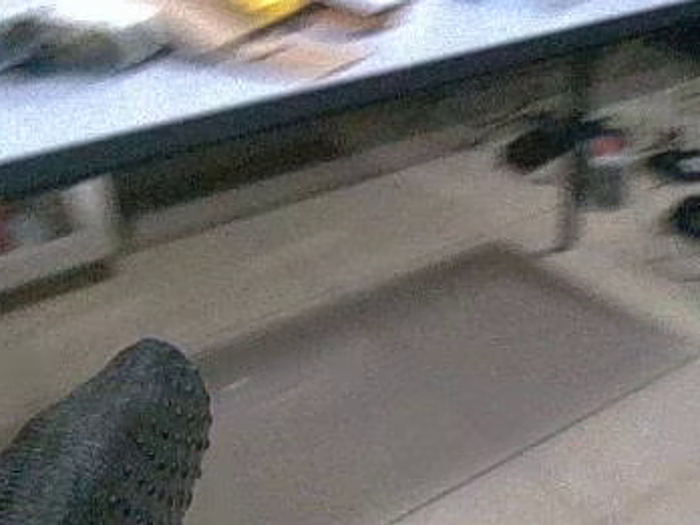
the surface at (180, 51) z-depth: 55 cm
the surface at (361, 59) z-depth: 52 cm
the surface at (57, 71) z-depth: 52 cm
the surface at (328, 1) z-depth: 60 cm
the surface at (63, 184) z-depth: 44 cm
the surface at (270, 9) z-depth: 55 cm
